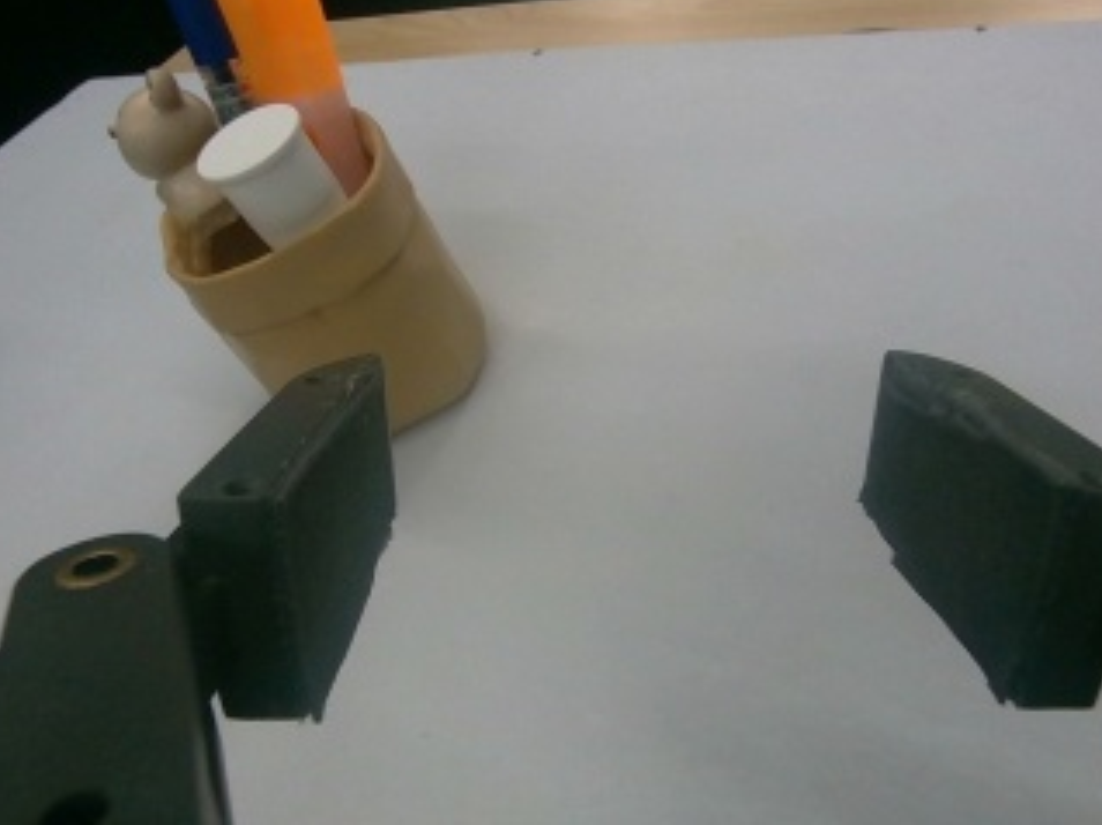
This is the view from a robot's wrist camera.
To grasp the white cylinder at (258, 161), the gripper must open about 0.02 metres.
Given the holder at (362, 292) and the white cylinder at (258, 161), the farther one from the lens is the holder.
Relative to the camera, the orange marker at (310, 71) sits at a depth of 0.20 metres.
